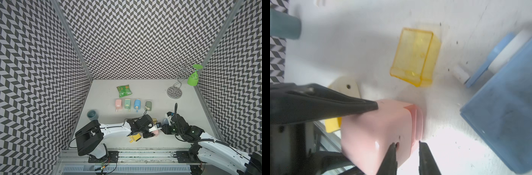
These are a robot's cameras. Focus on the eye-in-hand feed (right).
Gripper needs to go left or right to reach the blue sharpener at <523, 105>?
right

Per the end effector's camera, does it need to go up or down to point at the blue sharpener at <523, 105>?
up

